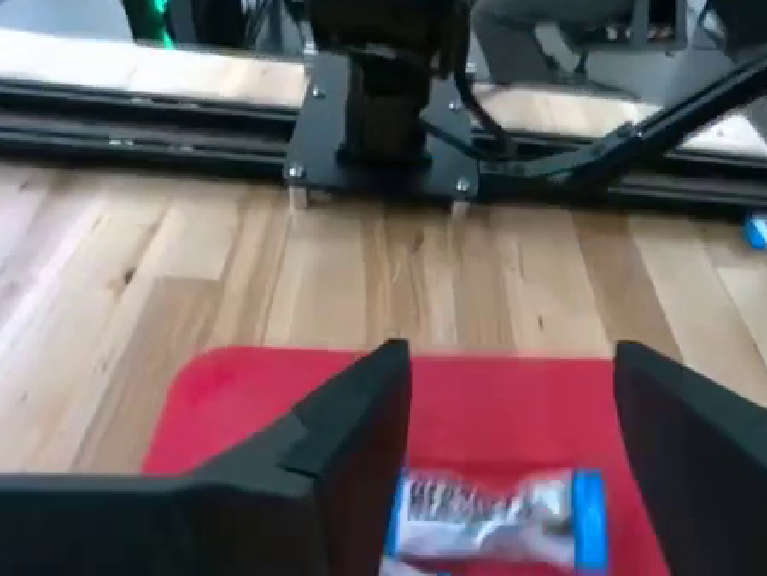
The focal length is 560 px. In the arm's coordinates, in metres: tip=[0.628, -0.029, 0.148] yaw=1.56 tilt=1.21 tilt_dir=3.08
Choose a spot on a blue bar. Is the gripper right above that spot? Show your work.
Blue bar: at (491, 517)
Where the gripper would land: below the image
Error right in the image ≈ 0.013 m
Error up in the image ≈ 0.028 m
Image right, in the arm's axes = (cos(yaw), sin(yaw)) = (cos(1.56), sin(1.56)) = (0.011, 1.000)
Image up, in the arm's axes = (-sin(yaw), cos(yaw)) = (-1.000, 0.011)
Move = error right × image right + error up × image up = 0.013 × (0.011, 1.000) + 0.028 × (-1.000, 0.011) = (-0.028, 0.013) m
New position = tip + move = (0.628, -0.029) + (-0.028, 0.013) = (0.600, -0.016) m
Length of the move = √((-0.028)² + 0.013²) = 0.031 m
Lined up (within 0.02 m)? 0.031 ≥ 0.02, so no
